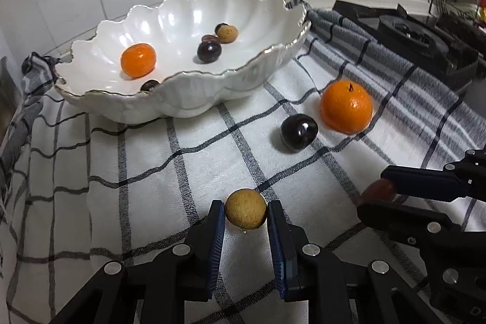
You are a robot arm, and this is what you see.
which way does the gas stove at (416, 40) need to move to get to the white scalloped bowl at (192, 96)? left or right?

Left

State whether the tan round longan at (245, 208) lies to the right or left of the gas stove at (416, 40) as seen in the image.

Left

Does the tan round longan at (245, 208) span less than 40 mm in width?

Yes

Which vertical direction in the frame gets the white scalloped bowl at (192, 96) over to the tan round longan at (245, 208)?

Down

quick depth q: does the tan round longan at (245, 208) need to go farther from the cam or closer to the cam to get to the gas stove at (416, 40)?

Farther

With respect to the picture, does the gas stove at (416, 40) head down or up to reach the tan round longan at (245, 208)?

Down

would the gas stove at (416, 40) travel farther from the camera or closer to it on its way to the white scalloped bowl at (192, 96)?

Closer

